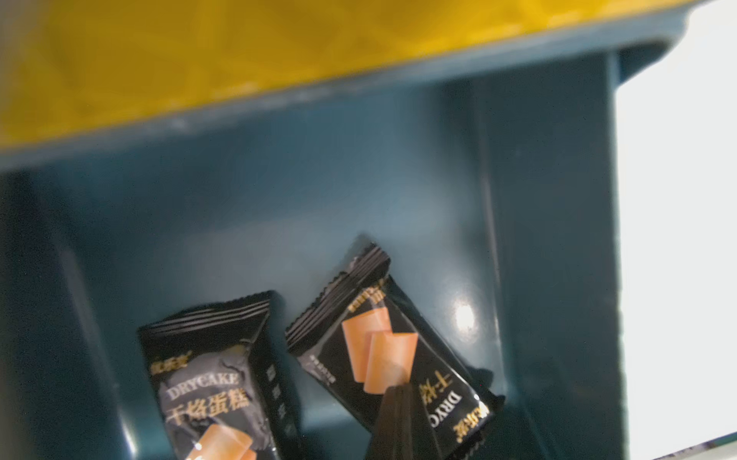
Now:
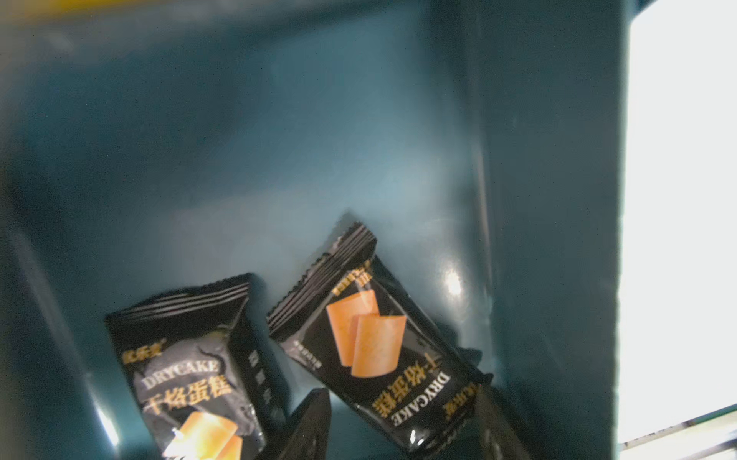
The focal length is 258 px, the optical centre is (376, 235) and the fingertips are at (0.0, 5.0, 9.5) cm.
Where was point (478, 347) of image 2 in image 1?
[489, 367]
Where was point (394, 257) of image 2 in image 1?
[406, 278]
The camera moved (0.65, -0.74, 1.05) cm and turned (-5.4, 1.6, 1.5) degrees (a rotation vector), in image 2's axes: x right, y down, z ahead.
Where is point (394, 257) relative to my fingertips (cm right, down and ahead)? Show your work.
Same point in image 1: (406, 278)
Lens distortion: small
Without the rotation = (406, 278) rotated by (5.4, -1.6, -1.5) degrees = (399, 253)
Disparity in x = 399 - 394 = 5 px, too small to triangulate
Depth ~ 12.3 cm
Right of the camera = (x - centre x) * depth / focal length = (394 - 376) * 12.3 / 258 = 0.9 cm
Down from the camera = (y - centre y) * depth / focal length = (257 - 235) * 12.3 / 258 = 1.0 cm
Offset = (right, down, depth) - fingertips = (0.9, 1.0, 12.3) - (0.0, 5.0, 9.5) = (0.9, -4.0, 2.8) cm
Would the fingertips close on that exact spot? no
